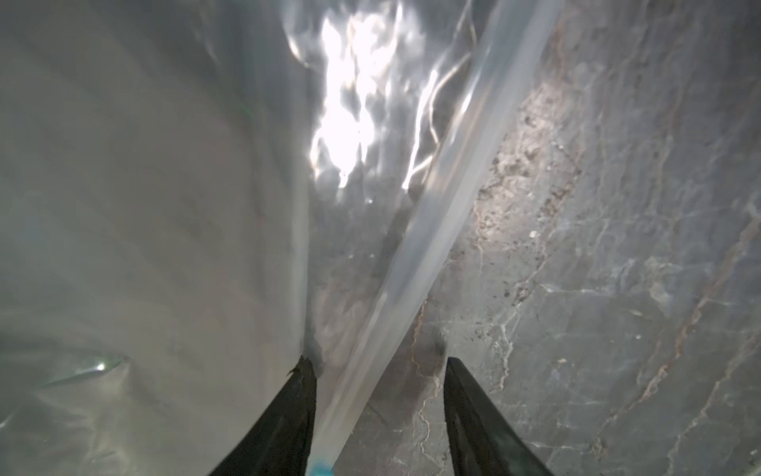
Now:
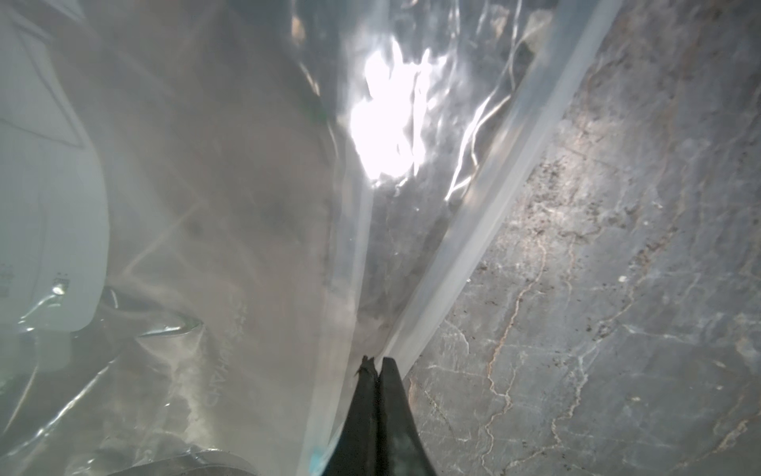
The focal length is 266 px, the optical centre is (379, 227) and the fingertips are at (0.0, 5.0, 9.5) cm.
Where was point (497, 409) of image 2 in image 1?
[427, 393]
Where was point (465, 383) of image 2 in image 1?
[389, 371]
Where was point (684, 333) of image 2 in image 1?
[600, 286]
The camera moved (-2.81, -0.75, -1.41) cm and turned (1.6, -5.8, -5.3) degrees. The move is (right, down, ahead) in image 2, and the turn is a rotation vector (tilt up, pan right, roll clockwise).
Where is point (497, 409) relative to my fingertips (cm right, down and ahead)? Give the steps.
Match in image 1: (427, 393)
Lens distortion: small
With the camera's turn undone = (427, 393) rotated by (-1.6, 5.8, 5.3) degrees = (440, 412)
Shift in x = 440 - 497 = -57 px
Pixels from centre = 440 - 379 = 61 px
Depth = (focal length · move right - pixels from centre · move ahead) / shift = (266 · (-2.81) - 61 · (-1.41)) / (-57) = (-747.46 - (-86.01)) / (-57) = -661.45 / (-57) = 11.6 cm
Right of the camera ≈ 5.1 cm
Down from the camera ≈ 7.5 cm
From the fingertips = (right, down, depth) - fingertips = (5.1, 7.5, 11.6) - (0.0, 5.0, 9.5) = (5.1, 2.5, 2.1) cm
Would closing now pinch that exact spot? no
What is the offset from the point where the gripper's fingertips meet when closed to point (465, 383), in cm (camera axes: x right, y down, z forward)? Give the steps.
Match in image 1: (389, 371)
Lens distortion: small
With the camera's turn undone = (389, 371) rotated by (-1.6, 5.8, 5.3) degrees = (402, 383)
Shift in x = 402 - 465 = -63 px
Pixels from centre = 402 - 379 = 23 px
Depth = (focal length · move right - pixels from centre · move ahead) / shift = (266 · (-2.81) - 23 · (-1.41)) / (-63) = (-747.46 - (-32.43)) / (-63) = -715.03 / (-63) = 11.3 cm
Right of the camera ≈ 3.6 cm
Down from the camera ≈ 6.2 cm
From the fingertips = (right, down, depth) - fingertips = (3.6, 6.2, 11.3) - (0.0, 5.0, 9.5) = (3.6, 1.2, 1.8) cm
Would closing now pinch that exact spot? no
